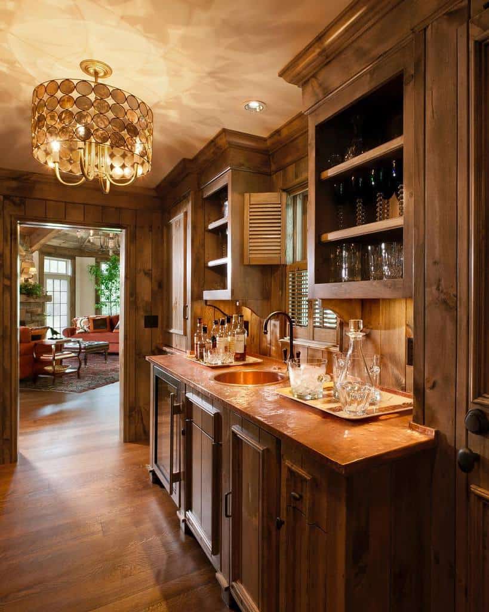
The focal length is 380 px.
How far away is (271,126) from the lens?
2.37m

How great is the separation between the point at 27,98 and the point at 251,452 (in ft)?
7.07

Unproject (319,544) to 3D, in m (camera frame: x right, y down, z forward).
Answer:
(0.22, 0.70, 1.12)

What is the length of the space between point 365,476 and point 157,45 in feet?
5.99

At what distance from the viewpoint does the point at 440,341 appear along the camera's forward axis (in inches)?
45.9

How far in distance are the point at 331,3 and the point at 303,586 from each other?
77.9 inches

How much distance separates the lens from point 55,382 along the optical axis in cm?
632

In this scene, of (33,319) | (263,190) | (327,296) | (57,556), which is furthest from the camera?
(33,319)

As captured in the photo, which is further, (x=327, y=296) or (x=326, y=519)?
(x=327, y=296)

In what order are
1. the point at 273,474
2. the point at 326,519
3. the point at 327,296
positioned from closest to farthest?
the point at 326,519 → the point at 273,474 → the point at 327,296

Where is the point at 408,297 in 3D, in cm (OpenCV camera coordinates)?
(54, -3, 126)

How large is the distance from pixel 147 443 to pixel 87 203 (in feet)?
7.56

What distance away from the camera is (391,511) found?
1.14 m

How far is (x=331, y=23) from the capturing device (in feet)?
4.83

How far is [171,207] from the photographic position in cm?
354

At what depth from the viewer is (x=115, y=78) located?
6.26 ft

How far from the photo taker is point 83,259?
451 inches

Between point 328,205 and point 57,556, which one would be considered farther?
point 57,556

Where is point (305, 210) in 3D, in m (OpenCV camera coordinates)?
(0.39, -0.60, 2.40)

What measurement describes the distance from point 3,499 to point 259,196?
269 cm

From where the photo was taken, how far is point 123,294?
367 cm

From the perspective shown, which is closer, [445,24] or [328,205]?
[445,24]

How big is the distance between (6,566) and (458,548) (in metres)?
2.14
